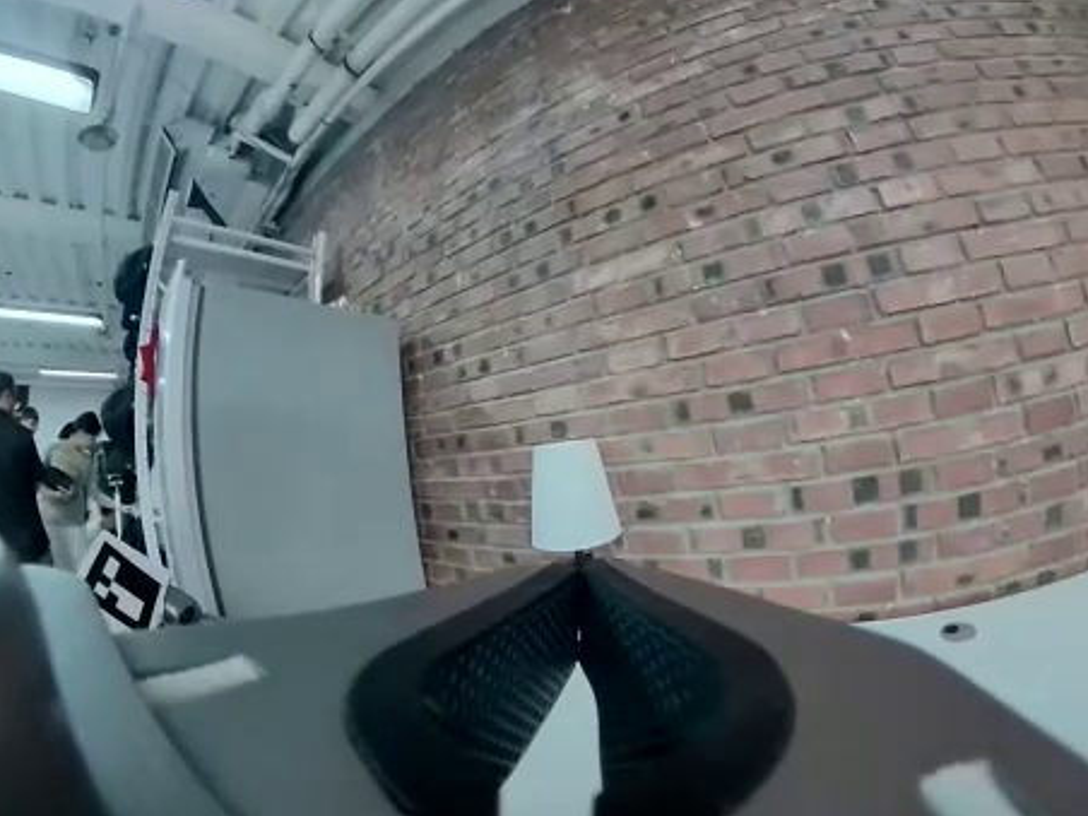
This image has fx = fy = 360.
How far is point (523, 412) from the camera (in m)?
0.800
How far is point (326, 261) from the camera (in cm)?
132.3
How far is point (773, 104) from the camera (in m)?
0.551
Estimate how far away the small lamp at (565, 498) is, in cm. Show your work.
Physical size ≈ 13.1 cm
Edge pixels: (533, 498), (610, 498)
Size in the image = 610 - 533 = 77 px
Distance = focal length · physical size / size in the image = 360 · 13.1 / 77 = 61.2 cm
